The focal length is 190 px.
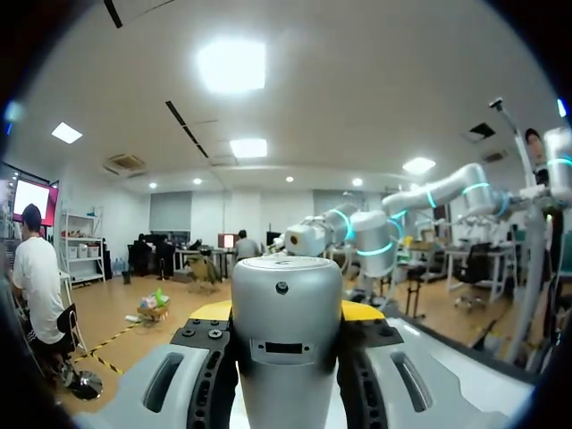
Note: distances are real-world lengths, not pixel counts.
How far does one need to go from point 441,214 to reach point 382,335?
637.2 cm

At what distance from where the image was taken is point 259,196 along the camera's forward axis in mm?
4957

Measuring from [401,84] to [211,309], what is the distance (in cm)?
237.9

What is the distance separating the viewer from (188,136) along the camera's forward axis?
2.401 metres

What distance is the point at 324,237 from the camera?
1.502 feet

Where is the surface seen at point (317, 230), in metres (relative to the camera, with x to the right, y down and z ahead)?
(0.066, 0.022, 0.460)

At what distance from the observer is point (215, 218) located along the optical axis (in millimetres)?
4778

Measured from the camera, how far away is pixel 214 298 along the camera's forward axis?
2998mm

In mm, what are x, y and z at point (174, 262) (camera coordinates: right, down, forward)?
(-3111, 1105, 4325)

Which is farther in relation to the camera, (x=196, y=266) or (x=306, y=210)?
(x=306, y=210)

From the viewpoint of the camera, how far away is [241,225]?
4831 millimetres

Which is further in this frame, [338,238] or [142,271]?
[142,271]

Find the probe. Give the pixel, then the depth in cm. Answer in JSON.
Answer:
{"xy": [287, 358], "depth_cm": 6.6}

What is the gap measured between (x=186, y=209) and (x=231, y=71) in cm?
424.5

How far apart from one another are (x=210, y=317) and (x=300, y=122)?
2743 millimetres

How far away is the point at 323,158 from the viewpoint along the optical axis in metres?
3.606

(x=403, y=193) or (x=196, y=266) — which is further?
(x=196, y=266)

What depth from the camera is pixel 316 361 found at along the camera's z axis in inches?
2.63
